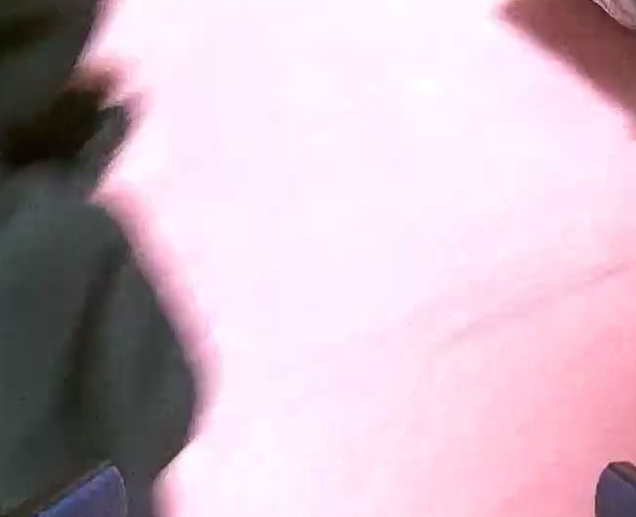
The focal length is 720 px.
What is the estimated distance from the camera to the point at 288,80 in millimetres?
430

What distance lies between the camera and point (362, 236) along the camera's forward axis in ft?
1.223

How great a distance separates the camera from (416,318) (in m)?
0.348

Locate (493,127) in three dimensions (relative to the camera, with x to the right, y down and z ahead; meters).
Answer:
(0.097, -0.074, 0.395)

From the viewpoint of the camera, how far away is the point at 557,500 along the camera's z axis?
30.0cm

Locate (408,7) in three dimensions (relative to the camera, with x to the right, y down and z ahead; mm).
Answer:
(56, -163, 448)

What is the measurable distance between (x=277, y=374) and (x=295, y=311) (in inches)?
1.30

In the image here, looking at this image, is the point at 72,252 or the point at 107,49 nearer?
the point at 72,252

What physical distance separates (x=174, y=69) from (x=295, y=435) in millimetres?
249

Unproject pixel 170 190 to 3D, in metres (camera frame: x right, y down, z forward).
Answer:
(-0.083, -0.039, 0.404)

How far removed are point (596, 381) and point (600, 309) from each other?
0.038m

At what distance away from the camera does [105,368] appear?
0.322 meters

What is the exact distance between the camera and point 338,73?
428 millimetres

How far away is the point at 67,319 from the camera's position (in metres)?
0.305

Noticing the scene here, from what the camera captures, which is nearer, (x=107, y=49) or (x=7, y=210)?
(x=7, y=210)

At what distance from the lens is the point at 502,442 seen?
1.037ft

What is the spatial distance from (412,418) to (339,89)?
0.654 ft

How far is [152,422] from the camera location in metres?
0.327

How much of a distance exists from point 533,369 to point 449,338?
1.70 inches

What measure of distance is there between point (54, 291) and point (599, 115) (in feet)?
0.999
